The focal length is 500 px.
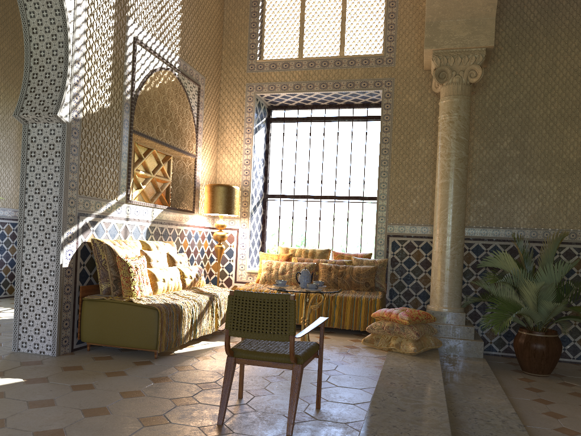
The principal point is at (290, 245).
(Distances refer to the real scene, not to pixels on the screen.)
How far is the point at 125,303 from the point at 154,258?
1306 millimetres

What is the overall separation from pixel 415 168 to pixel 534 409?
5.35 m

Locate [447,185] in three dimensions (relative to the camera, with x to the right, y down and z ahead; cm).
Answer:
(291, -112, 932)

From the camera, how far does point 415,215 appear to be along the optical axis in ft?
34.0

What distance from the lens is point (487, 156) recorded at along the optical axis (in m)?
10.0

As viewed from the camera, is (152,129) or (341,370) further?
(152,129)

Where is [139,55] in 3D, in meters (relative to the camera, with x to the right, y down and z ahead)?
(-2.48, -3.12, 8.25)

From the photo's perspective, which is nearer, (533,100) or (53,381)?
(53,381)

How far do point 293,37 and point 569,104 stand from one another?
5907mm

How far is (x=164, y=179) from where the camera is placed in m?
9.73

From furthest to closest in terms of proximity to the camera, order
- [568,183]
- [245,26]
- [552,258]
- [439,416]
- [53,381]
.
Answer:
[245,26] > [568,183] > [552,258] > [53,381] > [439,416]

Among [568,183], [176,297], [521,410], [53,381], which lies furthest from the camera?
[568,183]

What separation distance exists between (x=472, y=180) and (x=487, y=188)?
0.33m

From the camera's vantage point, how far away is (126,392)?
209 inches

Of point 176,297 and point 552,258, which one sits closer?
point 176,297

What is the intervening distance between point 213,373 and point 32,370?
2131mm

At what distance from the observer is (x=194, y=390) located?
548 centimetres

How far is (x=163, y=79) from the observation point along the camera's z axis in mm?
9030

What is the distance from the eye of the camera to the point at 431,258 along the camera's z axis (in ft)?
33.7

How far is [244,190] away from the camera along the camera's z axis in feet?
37.1

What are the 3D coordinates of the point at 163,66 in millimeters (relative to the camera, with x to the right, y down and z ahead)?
(-2282, -3222, 9000)

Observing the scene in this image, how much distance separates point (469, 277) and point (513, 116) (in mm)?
3276

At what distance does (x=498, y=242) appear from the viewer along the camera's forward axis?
9940 millimetres
